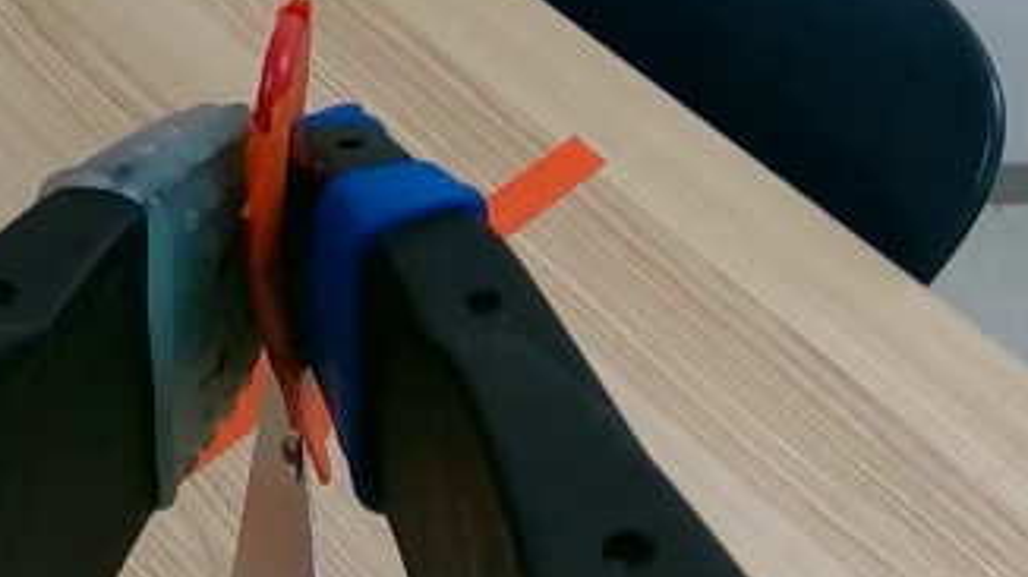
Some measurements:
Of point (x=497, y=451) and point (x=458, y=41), point (x=497, y=451) is higher.
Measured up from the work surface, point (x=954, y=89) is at 55 mm.
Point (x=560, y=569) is 319 mm above the work surface.
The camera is 378 mm above the work surface.
